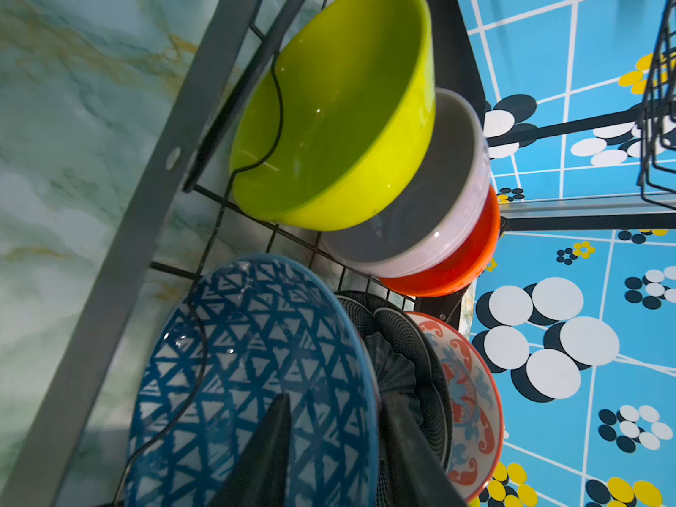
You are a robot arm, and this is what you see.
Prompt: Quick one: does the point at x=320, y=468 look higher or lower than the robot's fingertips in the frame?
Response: Lower

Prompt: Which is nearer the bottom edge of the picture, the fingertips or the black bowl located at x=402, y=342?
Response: The fingertips

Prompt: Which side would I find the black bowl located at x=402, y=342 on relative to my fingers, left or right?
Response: Right

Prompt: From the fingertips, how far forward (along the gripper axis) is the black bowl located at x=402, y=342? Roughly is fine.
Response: 62 millimetres

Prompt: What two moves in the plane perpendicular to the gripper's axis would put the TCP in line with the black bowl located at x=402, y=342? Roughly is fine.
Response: 42 millimetres to the right; 31 millimetres down

